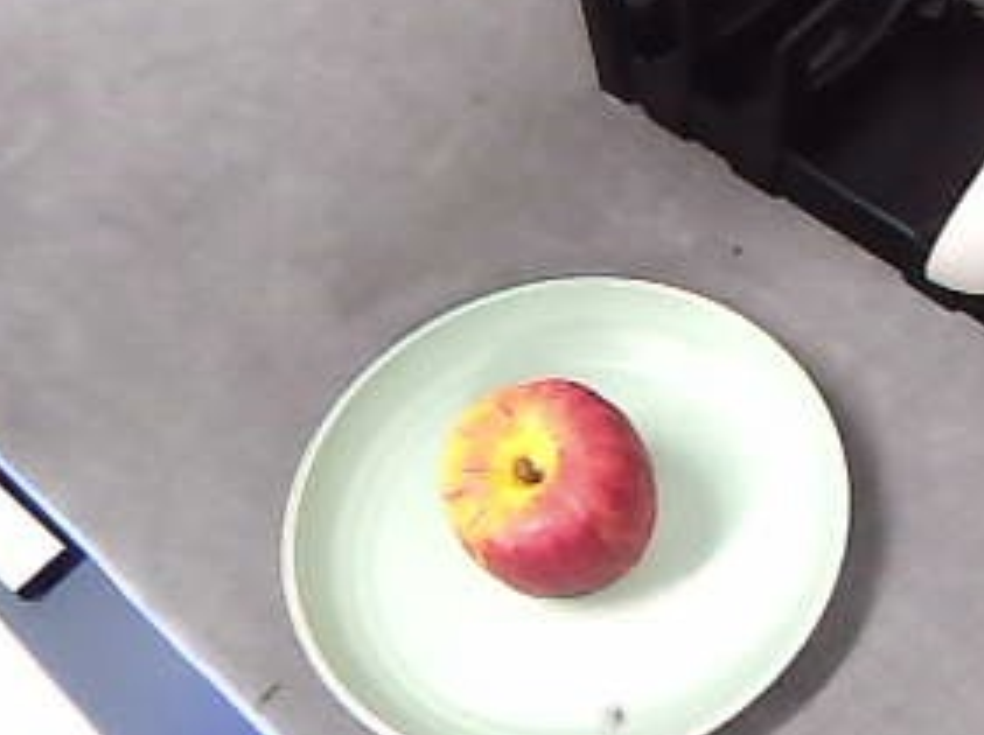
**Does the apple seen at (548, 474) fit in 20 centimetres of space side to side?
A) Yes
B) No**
A

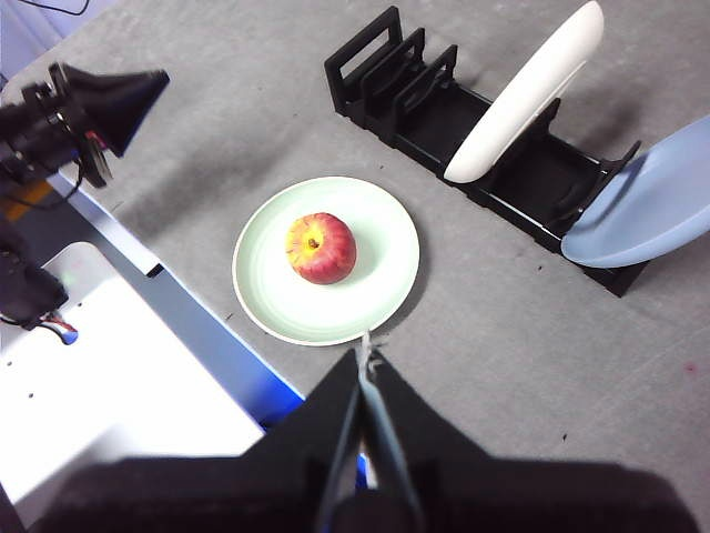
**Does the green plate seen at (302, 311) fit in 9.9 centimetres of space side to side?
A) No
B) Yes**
A

